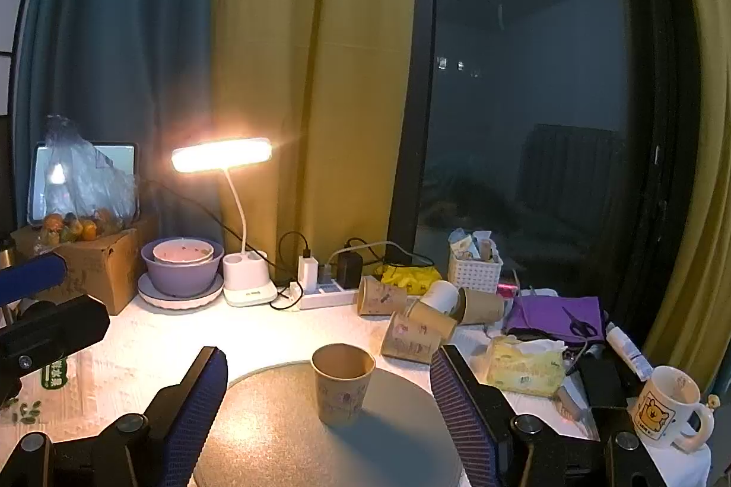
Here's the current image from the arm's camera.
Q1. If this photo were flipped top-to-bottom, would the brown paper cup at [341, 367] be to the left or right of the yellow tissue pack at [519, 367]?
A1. left

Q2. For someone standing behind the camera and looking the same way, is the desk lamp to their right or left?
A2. left

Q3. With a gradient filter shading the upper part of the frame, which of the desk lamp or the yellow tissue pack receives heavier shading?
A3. the desk lamp

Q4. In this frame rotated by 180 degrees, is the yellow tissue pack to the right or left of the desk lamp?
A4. left

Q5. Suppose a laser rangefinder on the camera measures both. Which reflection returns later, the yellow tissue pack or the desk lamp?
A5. the desk lamp

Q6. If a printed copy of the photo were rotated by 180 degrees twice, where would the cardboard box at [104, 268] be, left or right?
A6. left

